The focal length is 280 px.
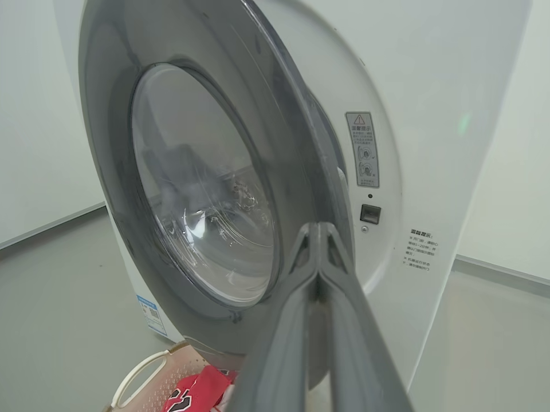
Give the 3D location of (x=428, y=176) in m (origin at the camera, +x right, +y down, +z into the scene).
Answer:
(0.126, -0.024, 0.221)

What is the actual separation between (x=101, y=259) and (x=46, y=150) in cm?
38.4

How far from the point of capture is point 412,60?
193mm

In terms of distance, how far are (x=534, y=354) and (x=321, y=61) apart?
2.629 feet

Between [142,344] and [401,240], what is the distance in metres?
0.638

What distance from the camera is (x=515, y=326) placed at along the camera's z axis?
25.25 inches

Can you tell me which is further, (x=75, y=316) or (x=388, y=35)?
(x=75, y=316)

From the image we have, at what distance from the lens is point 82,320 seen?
2.370 ft

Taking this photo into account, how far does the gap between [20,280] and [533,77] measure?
1.415 m

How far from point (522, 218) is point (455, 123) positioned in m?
0.696

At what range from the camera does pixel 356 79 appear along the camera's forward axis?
0.750 feet

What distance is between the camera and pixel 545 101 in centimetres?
53.2

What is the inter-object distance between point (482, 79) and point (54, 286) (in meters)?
1.054

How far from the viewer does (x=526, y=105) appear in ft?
1.821

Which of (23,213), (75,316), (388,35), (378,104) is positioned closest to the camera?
(388,35)

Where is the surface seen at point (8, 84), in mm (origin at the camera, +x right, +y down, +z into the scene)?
(-733, -336, 814)

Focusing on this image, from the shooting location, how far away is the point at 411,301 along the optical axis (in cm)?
27.9

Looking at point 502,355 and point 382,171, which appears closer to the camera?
point 382,171

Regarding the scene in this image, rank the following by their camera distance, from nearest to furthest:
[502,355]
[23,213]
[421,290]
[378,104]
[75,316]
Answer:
[378,104] → [421,290] → [502,355] → [75,316] → [23,213]

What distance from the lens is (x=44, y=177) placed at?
0.957m

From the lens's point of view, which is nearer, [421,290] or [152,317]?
[421,290]

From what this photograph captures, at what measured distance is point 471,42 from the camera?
0.170 meters

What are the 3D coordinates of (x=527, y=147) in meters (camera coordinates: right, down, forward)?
(0.589, -0.138, 0.587)
